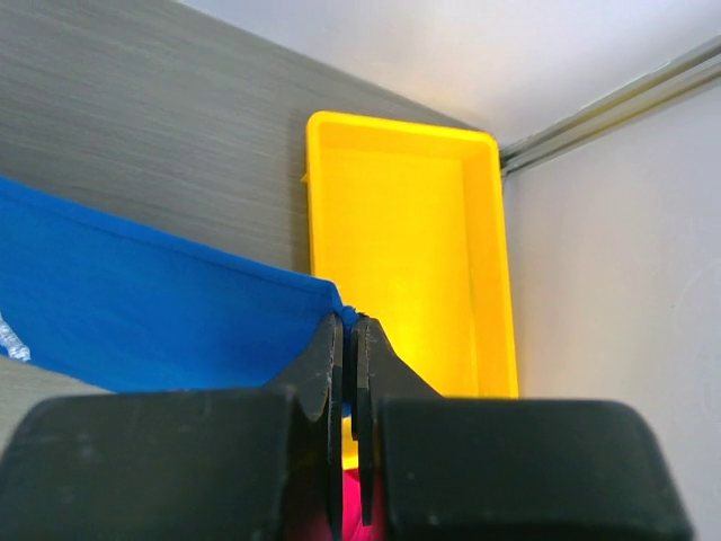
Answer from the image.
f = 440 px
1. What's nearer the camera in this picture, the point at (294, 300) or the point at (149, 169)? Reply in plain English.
Comparing the point at (294, 300) with the point at (149, 169), the nearer to the camera is the point at (294, 300).
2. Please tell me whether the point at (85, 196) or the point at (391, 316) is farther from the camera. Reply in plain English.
Comparing the point at (85, 196) with the point at (391, 316), the object at greater depth is the point at (391, 316).
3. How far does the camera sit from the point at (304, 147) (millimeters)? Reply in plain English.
Looking through the camera, the point at (304, 147) is about 527 mm away.
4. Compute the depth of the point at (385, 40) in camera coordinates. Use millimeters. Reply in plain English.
The point at (385, 40) sits 493 mm from the camera.
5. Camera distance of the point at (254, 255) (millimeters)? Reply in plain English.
The estimated depth of the point at (254, 255) from the camera is 490 mm.
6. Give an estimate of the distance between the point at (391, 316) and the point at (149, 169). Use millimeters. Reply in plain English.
A string stretched from the point at (391, 316) to the point at (149, 169) would measure 317 mm.
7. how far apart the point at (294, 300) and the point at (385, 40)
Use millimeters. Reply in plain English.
The point at (294, 300) and the point at (385, 40) are 435 mm apart.
